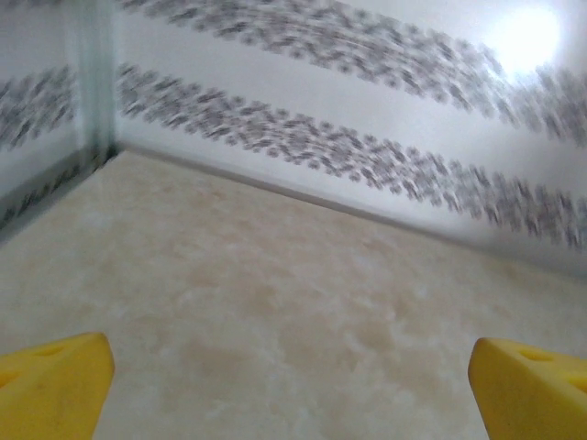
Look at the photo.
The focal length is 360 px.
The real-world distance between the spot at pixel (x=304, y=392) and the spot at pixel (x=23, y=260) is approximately 10.5 inches.
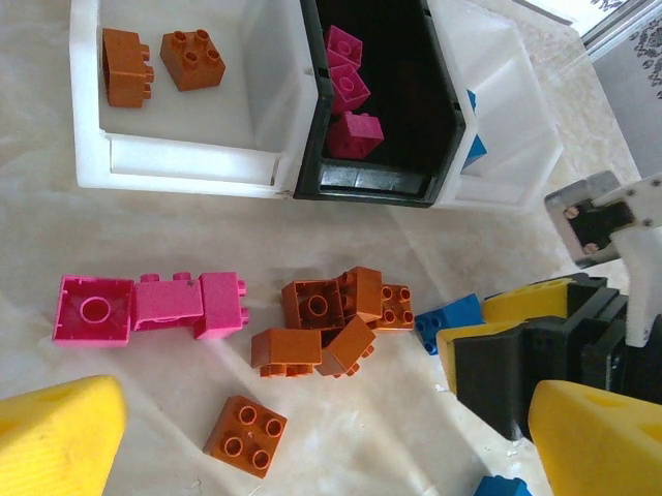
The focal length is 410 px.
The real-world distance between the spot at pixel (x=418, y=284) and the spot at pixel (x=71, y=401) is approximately 10.9 inches.
